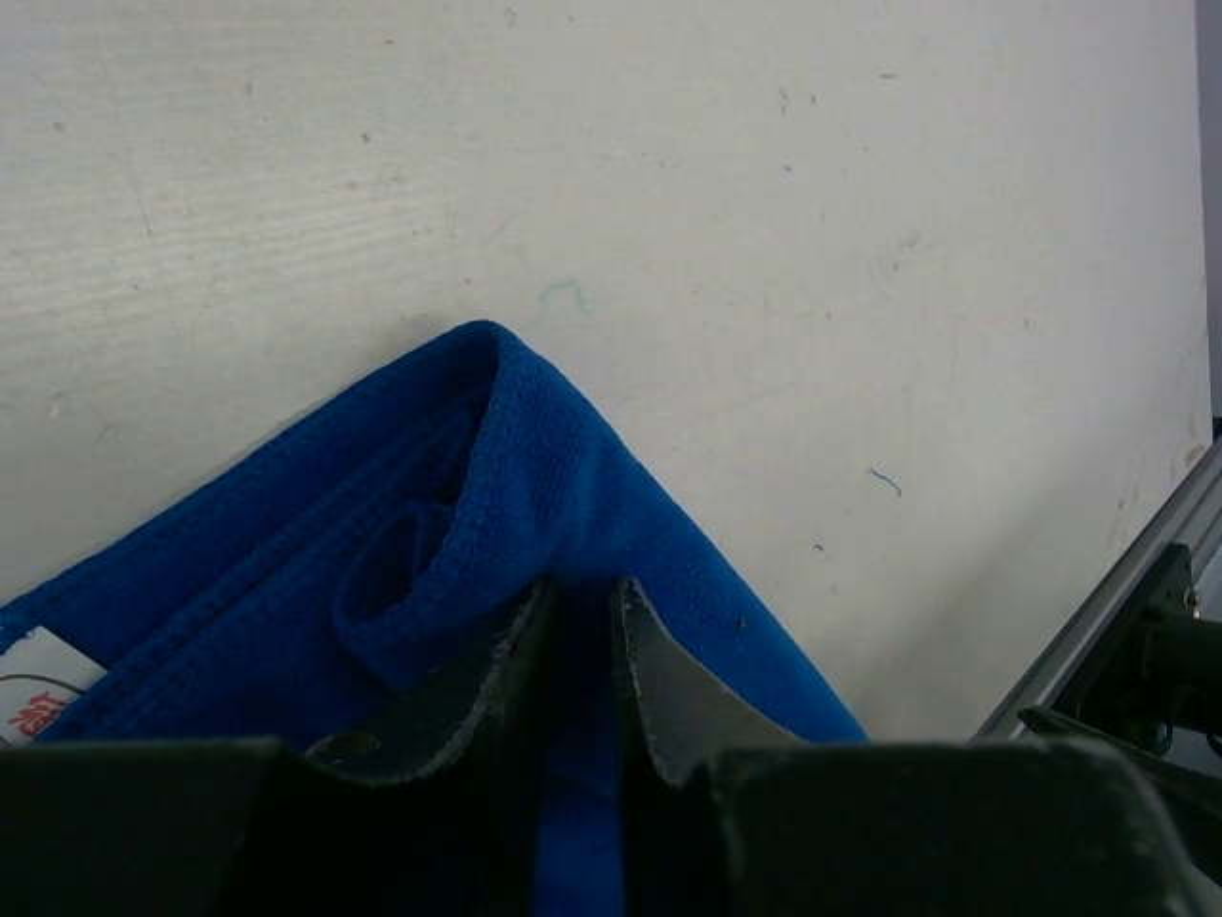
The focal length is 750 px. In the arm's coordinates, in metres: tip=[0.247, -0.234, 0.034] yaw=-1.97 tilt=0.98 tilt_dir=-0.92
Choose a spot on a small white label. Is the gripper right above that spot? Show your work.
Small white label: at (44, 673)
Where the gripper would land: (582, 587)
Gap right in the picture ≈ -0.085 m
Gap up in the picture ≈ -0.008 m
Picture right, in the arm's axes = (cos(yaw), sin(yaw)) = (cos(-1.97), sin(-1.97)) = (-0.389, -0.921)
Picture up, in the arm's axes = (-sin(yaw), cos(yaw)) = (0.921, -0.389)
Move = gap right × picture right + gap up × picture up = -0.085 × (-0.389, -0.921) + (-0.008) × (0.921, -0.389) = (0.026, 0.081) m
Target = tip + move = (0.247, -0.234) + (0.026, 0.081) = (0.273, -0.153) m
Length of the move = √(0.026² + 0.081²) = 0.085 m
Lined up (within 0.02 m)? 0.085 ≥ 0.02, so no
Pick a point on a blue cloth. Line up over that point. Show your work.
Blue cloth: at (287, 600)
Where the gripper would land: (582, 587)
Gap right in the picture ≈ -0.050 m
Gap up in the picture ≈ 0.001 m
Picture right, in the arm's axes = (cos(yaw), sin(yaw)) = (cos(-1.97), sin(-1.97)) = (-0.389, -0.921)
Picture up, in the arm's axes = (-sin(yaw), cos(yaw)) = (0.921, -0.389)
Move = gap right × picture right + gap up × picture up = -0.050 × (-0.389, -0.921) + 0.001 × (0.921, -0.389) = (0.020, 0.046) m
Target = tip + move = (0.247, -0.234) + (0.020, 0.046) = (0.267, -0.188) m
Length of the move = √(0.020² + 0.046²) = 0.050 m
Already lined up (within 0.02 m)? 0.050 ≥ 0.02, so no
